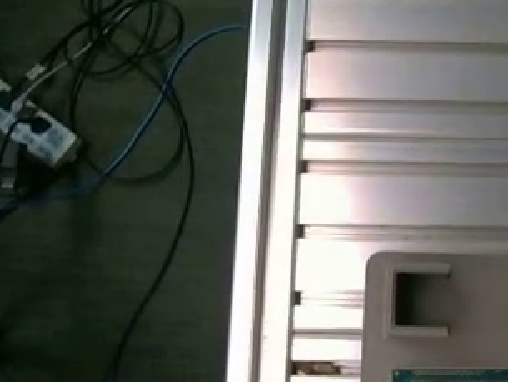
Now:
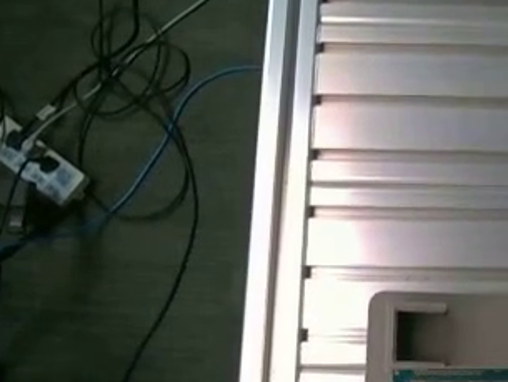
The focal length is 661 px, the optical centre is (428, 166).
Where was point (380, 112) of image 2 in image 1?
[378, 59]
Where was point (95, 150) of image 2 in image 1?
[87, 111]
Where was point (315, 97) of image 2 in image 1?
[308, 43]
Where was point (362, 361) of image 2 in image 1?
[359, 325]
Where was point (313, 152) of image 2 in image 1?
[306, 103]
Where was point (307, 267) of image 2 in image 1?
[300, 226]
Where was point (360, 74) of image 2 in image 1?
[356, 18]
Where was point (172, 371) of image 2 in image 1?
[169, 335]
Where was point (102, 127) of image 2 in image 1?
[94, 87]
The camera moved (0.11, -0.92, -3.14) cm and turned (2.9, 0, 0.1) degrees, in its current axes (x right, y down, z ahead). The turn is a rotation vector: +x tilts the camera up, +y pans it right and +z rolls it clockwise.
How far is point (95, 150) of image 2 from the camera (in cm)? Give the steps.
Same point in image 1: (87, 111)
Lens distortion: small
Without the rotation = (87, 111) rotated by (-2.9, 0, -0.1) degrees = (88, 145)
Parallax in x = 88 - 95 = -7 px, too small to triangulate
Depth: about 132.3 cm
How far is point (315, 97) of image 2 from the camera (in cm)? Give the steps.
Same point in image 1: (308, 43)
Lens distortion: small
Without the rotation = (308, 43) rotated by (-2.9, 0, -0.1) degrees = (309, 78)
Parallax in y = 78 - 97 = -19 px
Pixels from centre = 78 - 166 = -88 px
Depth = (focal length * move down - pixels from centre * move ahead) / parallax = (661 * (-0.92) - (-88) * (-3.14)) / (-19) = (-608.12 - 276.32) / (-19) = -884.44 / (-19) = 46.5 cm
